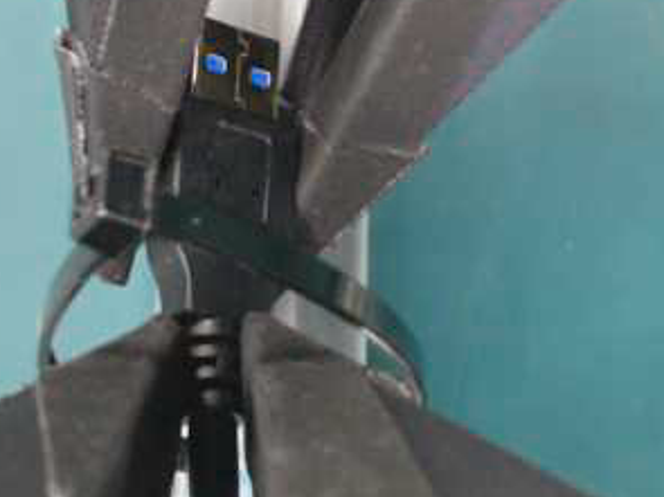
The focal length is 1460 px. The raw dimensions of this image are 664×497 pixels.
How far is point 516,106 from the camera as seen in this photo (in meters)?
0.254

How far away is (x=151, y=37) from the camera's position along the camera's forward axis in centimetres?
12.2

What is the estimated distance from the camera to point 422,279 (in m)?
0.236

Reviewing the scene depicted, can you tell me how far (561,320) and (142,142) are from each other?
12.3 cm

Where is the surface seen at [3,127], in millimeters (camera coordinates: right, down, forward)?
(-54, -20, 237)

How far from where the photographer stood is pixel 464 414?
0.227 m

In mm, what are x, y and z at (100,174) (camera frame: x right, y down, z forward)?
(-20, -6, 123)

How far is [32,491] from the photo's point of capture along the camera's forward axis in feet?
0.292

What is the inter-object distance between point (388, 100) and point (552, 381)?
0.107 meters

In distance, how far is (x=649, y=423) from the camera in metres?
0.232

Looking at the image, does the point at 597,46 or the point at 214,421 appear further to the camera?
the point at 597,46

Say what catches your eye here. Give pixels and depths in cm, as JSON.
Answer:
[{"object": "plug", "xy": [226, 167], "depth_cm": 16.3}]

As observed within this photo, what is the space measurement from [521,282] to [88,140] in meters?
0.124

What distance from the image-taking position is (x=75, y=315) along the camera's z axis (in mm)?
225

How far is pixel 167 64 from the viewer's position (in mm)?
124

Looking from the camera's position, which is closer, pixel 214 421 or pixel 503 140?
pixel 214 421

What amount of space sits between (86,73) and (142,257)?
106 mm
